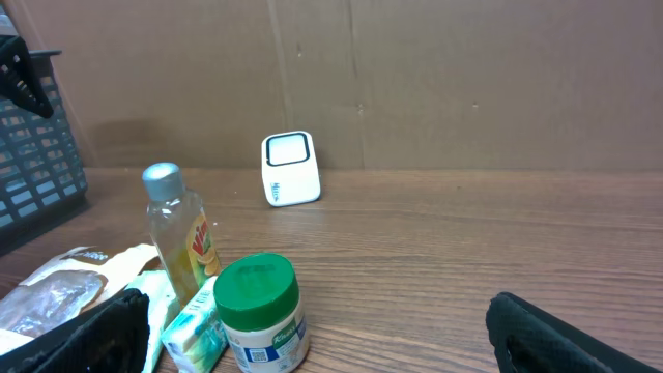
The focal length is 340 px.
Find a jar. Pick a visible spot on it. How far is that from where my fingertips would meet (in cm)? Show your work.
Where the fingertips would meet: pixel (327, 308), depth ~ 9.5 cm
Jar: pixel (256, 286), depth ~ 26.4 cm
Forward = object depth - fingertip depth = 26.4 - 9.5 = 16.9 cm
Right of the fingertips ~ -5.6 cm
Down from the fingertips ~ 4.5 cm
Total distance = sqrt(forward**2 + right**2 + down**2) = sqrt(16.9**2 + (-5.6)**2 + 4.5**2) = 18.4 cm
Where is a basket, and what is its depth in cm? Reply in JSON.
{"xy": [42, 176], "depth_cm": 55.3}
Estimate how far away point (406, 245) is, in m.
0.424
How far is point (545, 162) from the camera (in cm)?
55.0
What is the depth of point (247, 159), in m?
0.738
